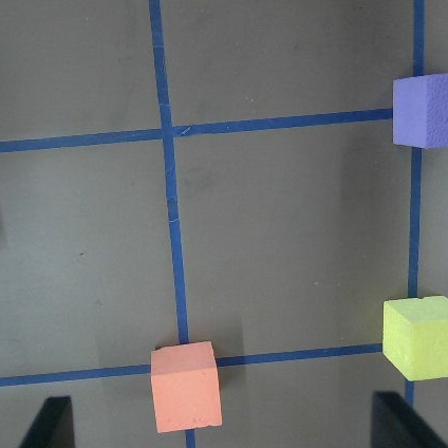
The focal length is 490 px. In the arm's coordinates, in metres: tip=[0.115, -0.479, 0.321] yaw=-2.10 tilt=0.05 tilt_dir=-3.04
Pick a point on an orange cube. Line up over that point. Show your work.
Orange cube: pixel (184, 373)
Going straight down, the gripper lands at: (185, 236)
Error right in the picture ≈ -0.006 m
Error up in the picture ≈ -0.117 m
Picture right, in the arm's axes = (cos(yaw), sin(yaw)) = (cos(-2.10), sin(-2.10)) = (-0.505, -0.863)
Picture up, in the arm's axes = (-sin(yaw), cos(yaw)) = (0.863, -0.505)
Move = error right × picture right + error up × picture up = -0.006 × (-0.505, -0.863) + (-0.117) × (0.863, -0.505) = (-0.098, 0.064) m
Goal = tip + move = (0.115, -0.479) + (-0.098, 0.064) = (0.017, -0.415) m
Length of the move = √((-0.098)² + 0.064²) = 0.117 m
Lined up to begin with (within 0.02 m)? 0.117 ≥ 0.02, so no
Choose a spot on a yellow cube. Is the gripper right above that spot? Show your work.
Yellow cube: pixel (428, 333)
Going straight down, the gripper lands at: (185, 236)
Error right in the picture ≈ 0.216 m
Error up in the picture ≈ -0.087 m
Picture right, in the arm's axes = (cos(yaw), sin(yaw)) = (cos(-2.10), sin(-2.10)) = (-0.505, -0.863)
Picture up, in the arm's axes = (-sin(yaw), cos(yaw)) = (0.863, -0.505)
Move = error right × picture right + error up × picture up = 0.216 × (-0.505, -0.863) + (-0.087) × (0.863, -0.505) = (-0.184, -0.142) m
Goal = tip + move = (0.115, -0.479) + (-0.184, -0.142) = (-0.069, -0.621) m
Length of the move = √((-0.184)² + (-0.142)²) = 0.232 m
Lined up (within 0.02 m)? 0.232 ≥ 0.02, so no
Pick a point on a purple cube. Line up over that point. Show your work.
Purple cube: pixel (447, 109)
Going straight down, the gripper lands at: (185, 236)
Error right in the picture ≈ 0.213 m
Error up in the picture ≈ 0.111 m
Picture right, in the arm's axes = (cos(yaw), sin(yaw)) = (cos(-2.10), sin(-2.10)) = (-0.505, -0.863)
Picture up, in the arm's axes = (-sin(yaw), cos(yaw)) = (0.863, -0.505)
Move = error right × picture right + error up × picture up = 0.213 × (-0.505, -0.863) + 0.111 × (0.863, -0.505) = (-0.012, -0.240) m
Goal = tip + move = (0.115, -0.479) + (-0.012, -0.240) = (0.103, -0.719) m
Length of the move = √((-0.012)² + (-0.240)²) = 0.240 m
Lined up to begin with (within 0.02 m)? 0.240 ≥ 0.02, so no
